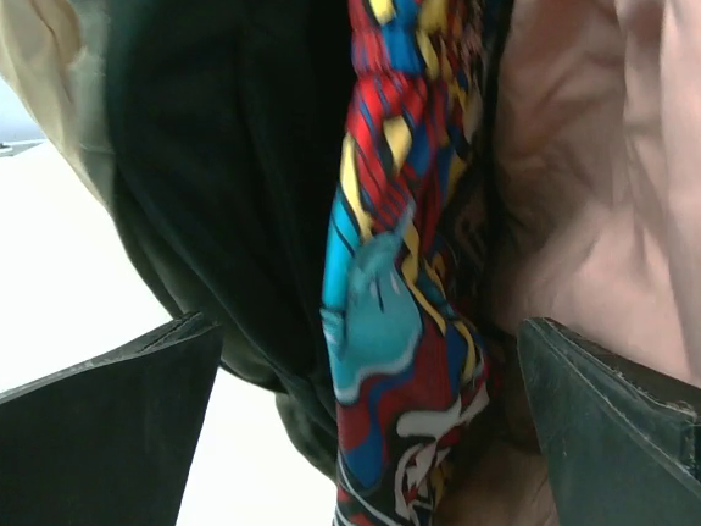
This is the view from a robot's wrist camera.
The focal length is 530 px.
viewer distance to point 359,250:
11.2 cm
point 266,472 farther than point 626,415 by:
41.9 cm
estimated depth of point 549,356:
12.2 cm
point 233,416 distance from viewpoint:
54.3 cm
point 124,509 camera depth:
9.7 cm
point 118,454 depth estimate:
9.6 cm
